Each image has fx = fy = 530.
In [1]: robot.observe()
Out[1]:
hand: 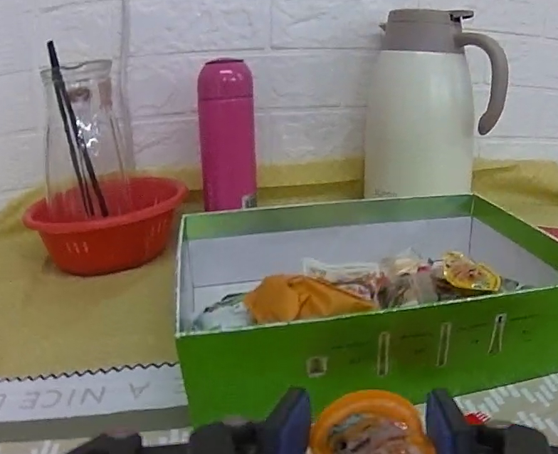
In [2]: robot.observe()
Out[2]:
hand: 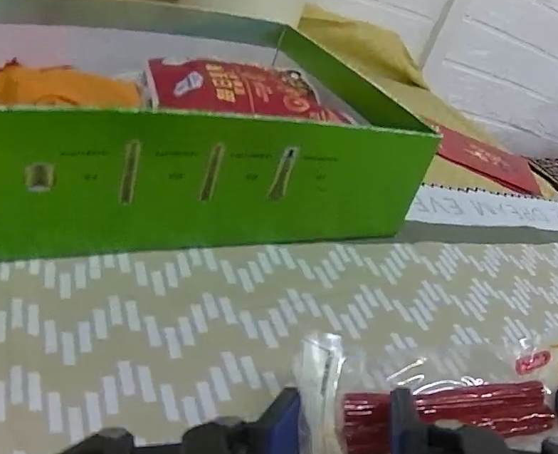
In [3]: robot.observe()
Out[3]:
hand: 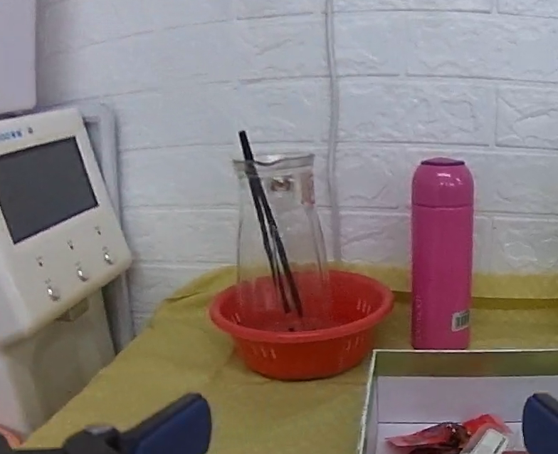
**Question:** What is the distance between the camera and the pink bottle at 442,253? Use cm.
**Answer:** 50.5 centimetres

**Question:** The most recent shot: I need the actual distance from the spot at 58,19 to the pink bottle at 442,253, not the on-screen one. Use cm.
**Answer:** 60.9 centimetres

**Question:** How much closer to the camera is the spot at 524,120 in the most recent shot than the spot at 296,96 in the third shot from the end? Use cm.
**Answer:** 13.0 centimetres

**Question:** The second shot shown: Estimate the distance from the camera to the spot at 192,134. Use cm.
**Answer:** 21.2 centimetres

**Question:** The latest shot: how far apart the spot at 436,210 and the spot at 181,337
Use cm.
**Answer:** 32.3 centimetres

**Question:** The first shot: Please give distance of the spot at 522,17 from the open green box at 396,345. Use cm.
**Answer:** 58.8 centimetres

